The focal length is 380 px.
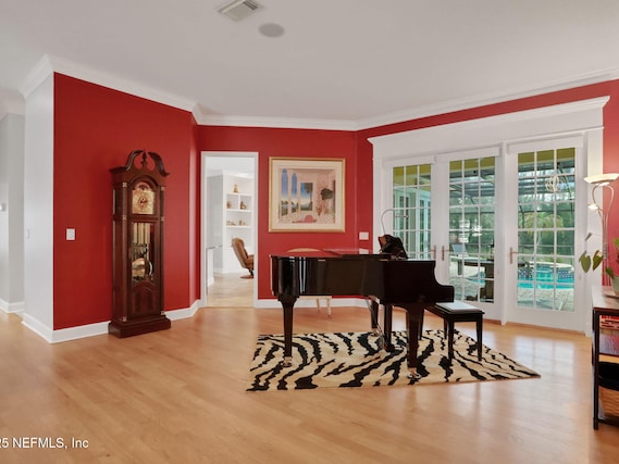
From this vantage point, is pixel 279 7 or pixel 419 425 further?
pixel 279 7

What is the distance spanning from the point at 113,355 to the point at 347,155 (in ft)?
13.4

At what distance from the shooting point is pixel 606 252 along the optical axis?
3.74m

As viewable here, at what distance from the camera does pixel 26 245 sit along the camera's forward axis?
14.5 feet

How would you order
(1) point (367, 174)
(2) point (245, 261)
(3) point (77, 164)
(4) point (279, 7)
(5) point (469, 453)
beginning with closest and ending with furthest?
1. (5) point (469, 453)
2. (4) point (279, 7)
3. (3) point (77, 164)
4. (1) point (367, 174)
5. (2) point (245, 261)

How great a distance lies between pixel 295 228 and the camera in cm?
577

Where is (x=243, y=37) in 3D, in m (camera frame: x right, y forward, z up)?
(-0.59, 3.39, 1.72)

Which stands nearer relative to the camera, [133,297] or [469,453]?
[469,453]

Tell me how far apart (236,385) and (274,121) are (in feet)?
13.1

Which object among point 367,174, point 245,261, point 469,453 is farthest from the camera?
point 245,261

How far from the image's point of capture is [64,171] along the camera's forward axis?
3954 millimetres

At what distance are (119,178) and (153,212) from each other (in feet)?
1.66

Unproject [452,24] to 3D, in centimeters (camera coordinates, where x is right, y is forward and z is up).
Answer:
(118, 314, 172)

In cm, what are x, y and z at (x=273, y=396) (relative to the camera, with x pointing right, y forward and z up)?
(-25, 267, -115)

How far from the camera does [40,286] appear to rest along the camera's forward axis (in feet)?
13.5

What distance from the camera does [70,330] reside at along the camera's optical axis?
156 inches

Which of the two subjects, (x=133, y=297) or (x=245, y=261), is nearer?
(x=133, y=297)

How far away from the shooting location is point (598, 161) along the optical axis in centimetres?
402

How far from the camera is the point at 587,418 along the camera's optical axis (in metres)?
2.33

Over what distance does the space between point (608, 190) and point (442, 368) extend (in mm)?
2690

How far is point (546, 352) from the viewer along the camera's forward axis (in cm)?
356

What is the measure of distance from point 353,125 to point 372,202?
124cm

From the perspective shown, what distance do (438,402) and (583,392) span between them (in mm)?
1095
